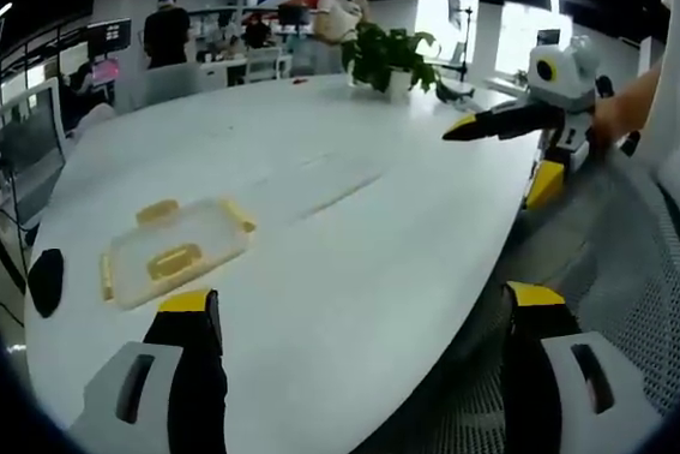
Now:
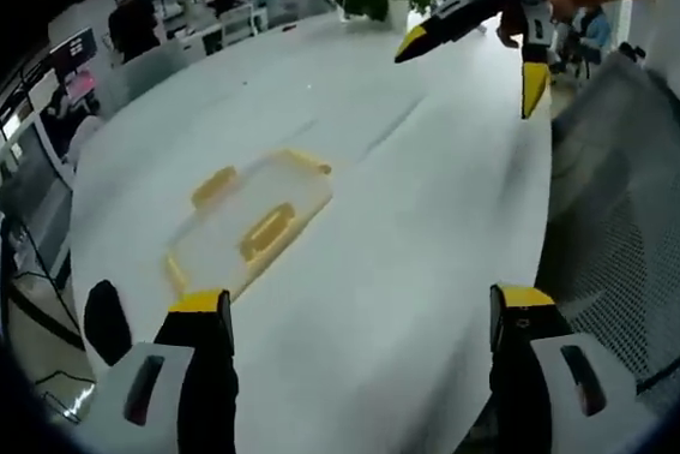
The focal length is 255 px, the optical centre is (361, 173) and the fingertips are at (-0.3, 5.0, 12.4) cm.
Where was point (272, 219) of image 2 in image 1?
[178, 254]
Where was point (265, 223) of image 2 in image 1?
[171, 255]
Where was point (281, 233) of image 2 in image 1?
[185, 268]
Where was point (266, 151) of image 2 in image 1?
[211, 196]
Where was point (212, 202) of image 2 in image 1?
[151, 225]
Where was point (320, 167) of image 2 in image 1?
[244, 224]
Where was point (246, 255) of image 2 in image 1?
[152, 275]
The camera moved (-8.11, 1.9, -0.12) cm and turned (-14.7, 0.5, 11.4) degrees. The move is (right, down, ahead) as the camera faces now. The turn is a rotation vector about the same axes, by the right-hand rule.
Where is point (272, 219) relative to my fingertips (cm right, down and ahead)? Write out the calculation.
In image 1: (178, 254)
Lens distortion: too large to triangulate
Depth by eye: about 19.2 cm
Right of the camera: about -7.0 cm
Down from the camera: about 3.6 cm
Offset = (right, down, depth) - fingertips = (-7.0, 3.6, 19.2) - (-0.3, 5.0, 12.4) = (-6.7, -1.4, 6.8) cm
Is that point where the fingertips would close? no
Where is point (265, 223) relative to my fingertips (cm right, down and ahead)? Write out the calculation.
In image 1: (171, 255)
Lens distortion: too large to triangulate
Depth by eye: about 18.8 cm
Right of the camera: about -7.5 cm
Down from the camera: about 4.0 cm
Offset = (right, down, depth) - fingertips = (-7.5, 4.0, 18.8) - (-0.3, 5.0, 12.4) = (-7.2, -1.0, 6.4) cm
Is that point where the fingertips would close? no
